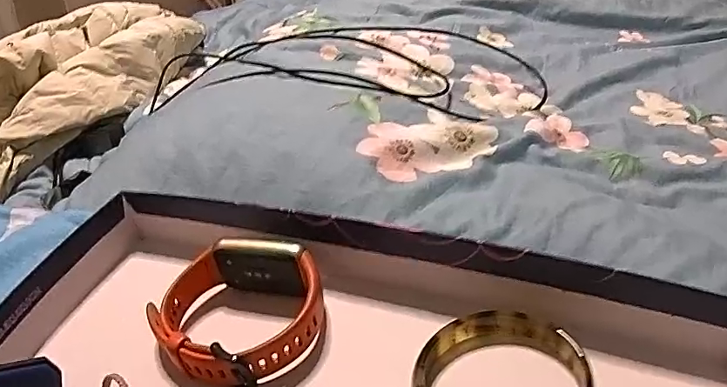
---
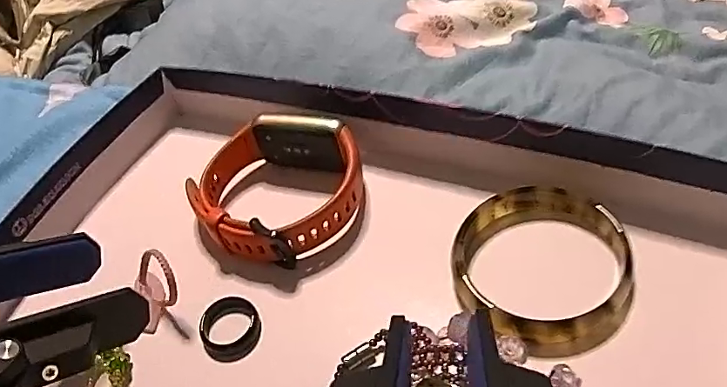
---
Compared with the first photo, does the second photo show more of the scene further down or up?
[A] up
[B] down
B
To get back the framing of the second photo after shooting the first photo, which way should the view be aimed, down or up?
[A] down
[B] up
A
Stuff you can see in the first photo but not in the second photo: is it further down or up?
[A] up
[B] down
A
